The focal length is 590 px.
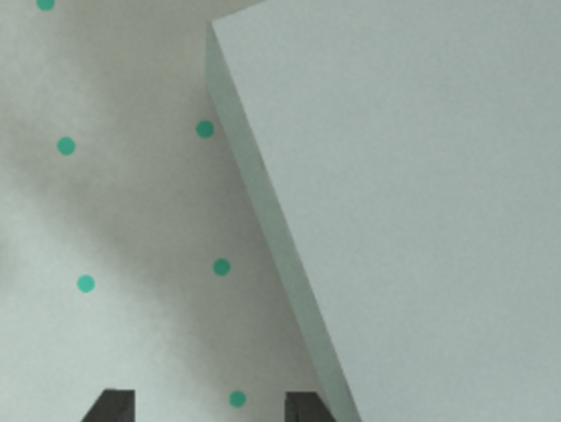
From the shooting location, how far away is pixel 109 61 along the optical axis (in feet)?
0.616

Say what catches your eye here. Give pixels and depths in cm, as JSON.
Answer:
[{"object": "box", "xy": [517, 211], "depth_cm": 14.1}]

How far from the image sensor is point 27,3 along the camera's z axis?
18.4cm

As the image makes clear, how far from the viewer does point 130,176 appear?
189mm

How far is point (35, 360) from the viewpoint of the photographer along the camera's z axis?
0.609 ft

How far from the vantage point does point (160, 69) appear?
0.190 metres

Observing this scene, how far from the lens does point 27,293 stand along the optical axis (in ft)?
0.607

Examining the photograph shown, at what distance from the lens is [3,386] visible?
0.184 m

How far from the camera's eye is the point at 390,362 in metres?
0.138
